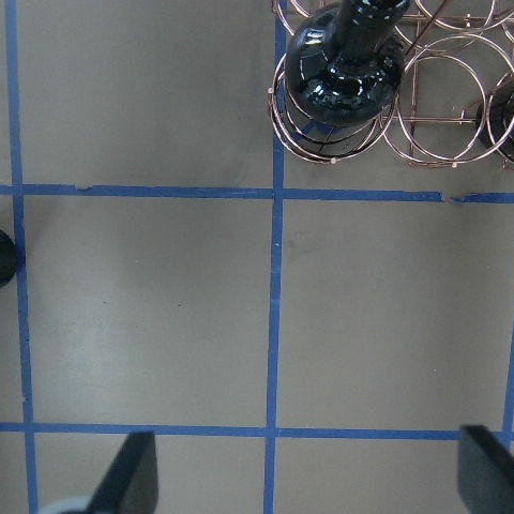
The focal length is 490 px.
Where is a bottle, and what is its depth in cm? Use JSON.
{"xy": [344, 54], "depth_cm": 25.3}
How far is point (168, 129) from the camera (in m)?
0.454
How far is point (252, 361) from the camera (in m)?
0.487
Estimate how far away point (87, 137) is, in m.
0.455
